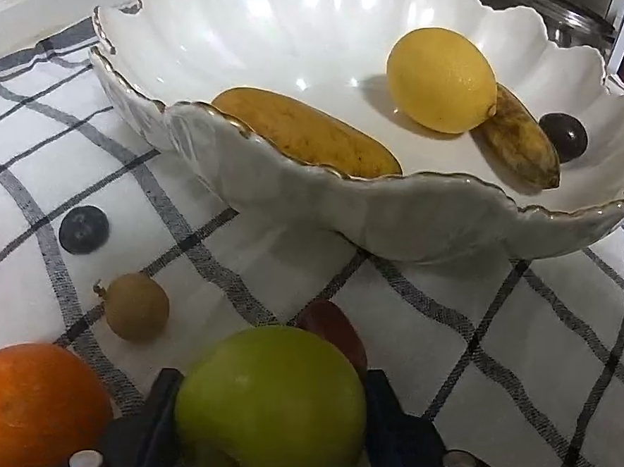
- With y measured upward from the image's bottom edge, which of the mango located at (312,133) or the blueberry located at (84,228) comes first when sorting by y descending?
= the mango
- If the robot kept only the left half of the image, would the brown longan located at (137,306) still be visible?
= yes
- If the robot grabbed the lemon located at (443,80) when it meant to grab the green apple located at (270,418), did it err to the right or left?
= right
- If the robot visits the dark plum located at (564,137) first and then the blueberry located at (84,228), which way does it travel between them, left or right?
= left
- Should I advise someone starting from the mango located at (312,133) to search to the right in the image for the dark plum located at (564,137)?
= yes
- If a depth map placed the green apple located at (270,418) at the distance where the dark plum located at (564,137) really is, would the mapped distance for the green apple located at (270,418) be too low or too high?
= too high
